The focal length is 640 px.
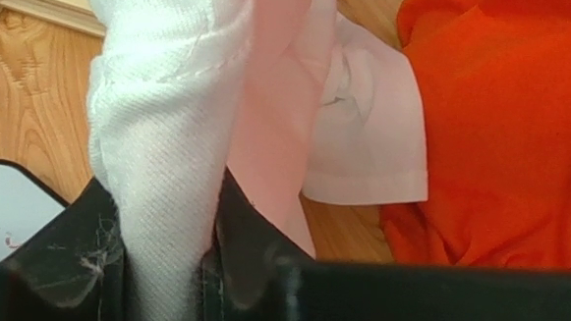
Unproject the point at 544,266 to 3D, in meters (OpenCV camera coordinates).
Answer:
(0.152, 0.062, 0.418)

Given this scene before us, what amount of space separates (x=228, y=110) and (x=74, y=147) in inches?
16.08

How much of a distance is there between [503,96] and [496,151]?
0.113 ft

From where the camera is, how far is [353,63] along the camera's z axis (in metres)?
0.408

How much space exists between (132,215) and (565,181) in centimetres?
37.7

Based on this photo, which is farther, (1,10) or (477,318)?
(1,10)

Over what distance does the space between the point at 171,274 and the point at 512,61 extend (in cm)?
36.4

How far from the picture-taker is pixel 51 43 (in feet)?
1.665

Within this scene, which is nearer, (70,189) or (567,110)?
(567,110)

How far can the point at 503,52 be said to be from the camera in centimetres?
41.4

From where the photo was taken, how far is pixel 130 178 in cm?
8.5

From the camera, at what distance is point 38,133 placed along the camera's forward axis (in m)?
0.471

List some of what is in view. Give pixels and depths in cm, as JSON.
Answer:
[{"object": "white t-shirt", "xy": [174, 42], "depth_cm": 8.1}]

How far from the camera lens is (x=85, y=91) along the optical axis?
488 millimetres

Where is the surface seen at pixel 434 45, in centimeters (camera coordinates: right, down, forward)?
(9.7, -7.7, 43.8)

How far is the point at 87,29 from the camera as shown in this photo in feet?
1.631

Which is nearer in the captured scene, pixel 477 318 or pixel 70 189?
pixel 477 318

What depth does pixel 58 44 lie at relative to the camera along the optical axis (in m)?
0.506
